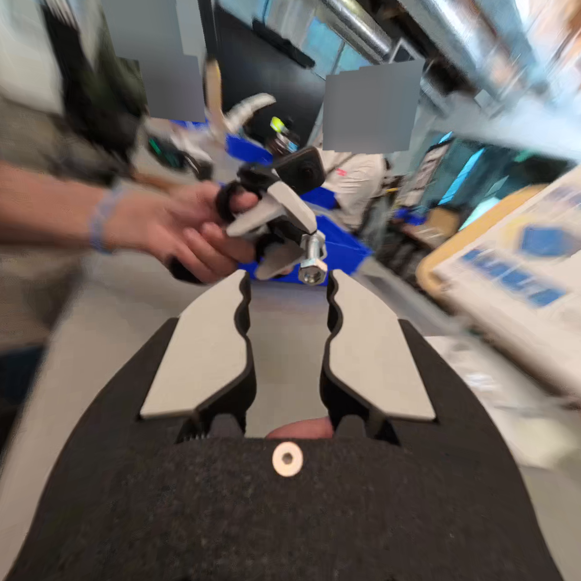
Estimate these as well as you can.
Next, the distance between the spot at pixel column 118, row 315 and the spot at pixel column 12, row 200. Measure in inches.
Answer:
5.8
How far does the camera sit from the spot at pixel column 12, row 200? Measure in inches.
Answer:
9.5
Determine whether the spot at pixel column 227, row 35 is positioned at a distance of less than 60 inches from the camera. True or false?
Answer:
False.
